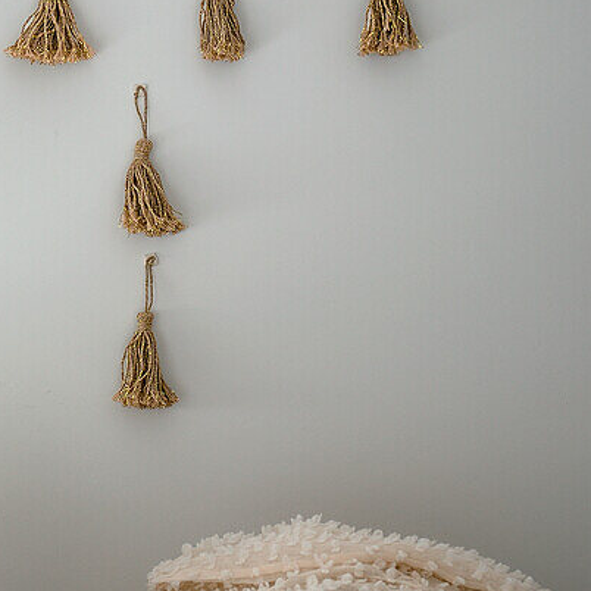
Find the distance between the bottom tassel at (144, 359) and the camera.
1.8 m
